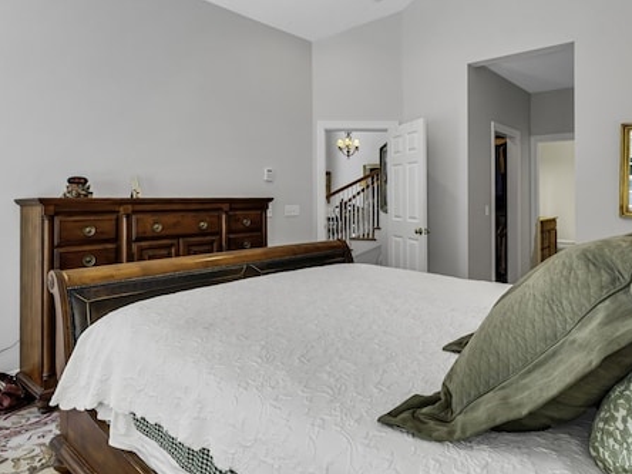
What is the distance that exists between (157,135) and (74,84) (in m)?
0.68

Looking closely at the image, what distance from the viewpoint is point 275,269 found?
7.95ft

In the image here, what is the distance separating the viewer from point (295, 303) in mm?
1677

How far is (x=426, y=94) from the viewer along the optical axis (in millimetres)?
4306

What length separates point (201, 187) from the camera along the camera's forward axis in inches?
152

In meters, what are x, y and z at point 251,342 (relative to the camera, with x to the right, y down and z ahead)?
(-0.18, 0.30, 1.27)

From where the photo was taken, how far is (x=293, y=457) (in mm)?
871

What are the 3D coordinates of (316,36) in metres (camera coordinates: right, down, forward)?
(0.01, -2.18, 4.54)

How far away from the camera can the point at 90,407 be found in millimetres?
1456

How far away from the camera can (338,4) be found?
4.06 meters

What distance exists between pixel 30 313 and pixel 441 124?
3710 millimetres

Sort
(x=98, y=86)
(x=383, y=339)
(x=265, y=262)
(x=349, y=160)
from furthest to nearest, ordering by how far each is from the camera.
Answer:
(x=349, y=160)
(x=98, y=86)
(x=265, y=262)
(x=383, y=339)

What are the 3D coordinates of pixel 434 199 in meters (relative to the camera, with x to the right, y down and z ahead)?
(1.22, -0.39, 4.37)

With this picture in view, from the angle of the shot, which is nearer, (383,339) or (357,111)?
(383,339)

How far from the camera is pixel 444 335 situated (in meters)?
1.33

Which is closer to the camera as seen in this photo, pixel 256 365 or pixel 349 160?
pixel 256 365

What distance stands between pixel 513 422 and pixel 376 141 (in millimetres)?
9062

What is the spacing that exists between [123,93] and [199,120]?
0.68m

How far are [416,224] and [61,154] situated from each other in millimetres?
2959

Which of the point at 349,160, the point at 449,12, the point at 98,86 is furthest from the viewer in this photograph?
the point at 349,160

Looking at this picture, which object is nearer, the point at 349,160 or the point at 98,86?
the point at 98,86

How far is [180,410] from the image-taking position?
1130 millimetres

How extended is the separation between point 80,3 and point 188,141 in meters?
1.24
